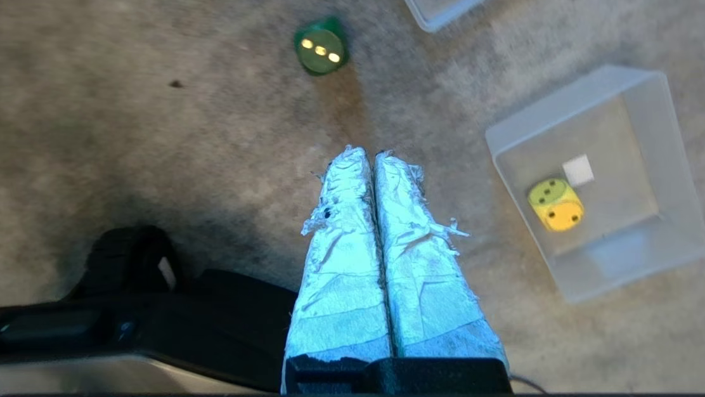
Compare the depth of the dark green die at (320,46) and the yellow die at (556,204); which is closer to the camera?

The dark green die.

